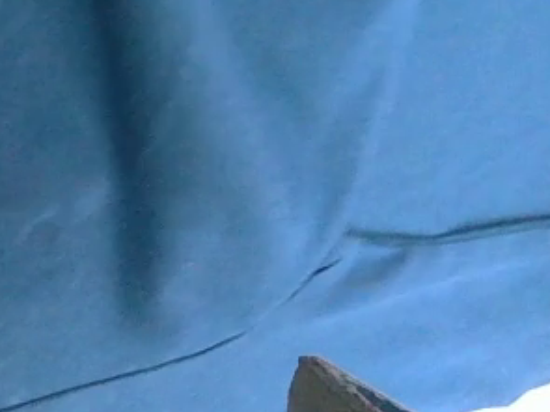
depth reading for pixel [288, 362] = 10.1 inches.
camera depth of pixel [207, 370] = 8.9 inches.
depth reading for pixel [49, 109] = 5.6 inches.
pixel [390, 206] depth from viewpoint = 10.0 inches.
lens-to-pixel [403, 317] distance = 11.8 inches.
